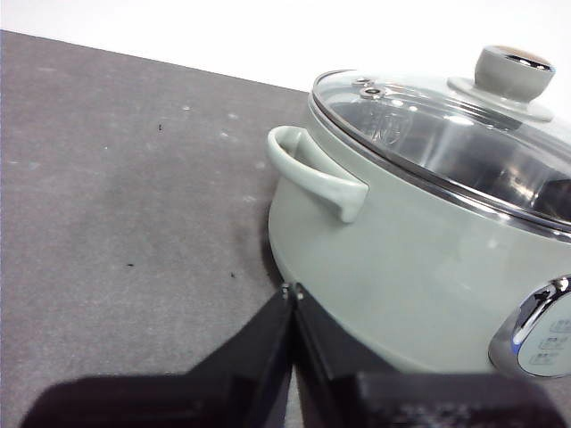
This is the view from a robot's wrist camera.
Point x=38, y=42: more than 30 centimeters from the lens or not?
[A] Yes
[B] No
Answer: A
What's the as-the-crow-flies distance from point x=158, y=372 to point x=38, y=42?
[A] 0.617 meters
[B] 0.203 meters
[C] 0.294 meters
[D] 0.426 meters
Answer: A
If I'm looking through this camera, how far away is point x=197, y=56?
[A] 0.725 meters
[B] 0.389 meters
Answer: A
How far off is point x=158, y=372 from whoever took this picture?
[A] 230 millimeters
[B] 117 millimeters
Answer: A
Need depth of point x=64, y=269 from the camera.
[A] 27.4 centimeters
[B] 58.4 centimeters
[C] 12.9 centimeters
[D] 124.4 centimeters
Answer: A
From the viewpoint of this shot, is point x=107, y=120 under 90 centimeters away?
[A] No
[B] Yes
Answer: B
